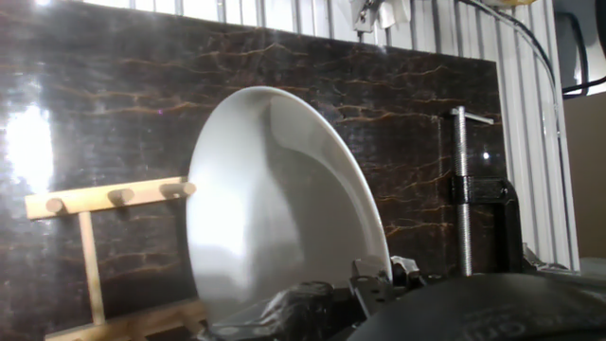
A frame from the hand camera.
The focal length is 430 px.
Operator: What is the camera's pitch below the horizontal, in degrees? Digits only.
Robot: 61
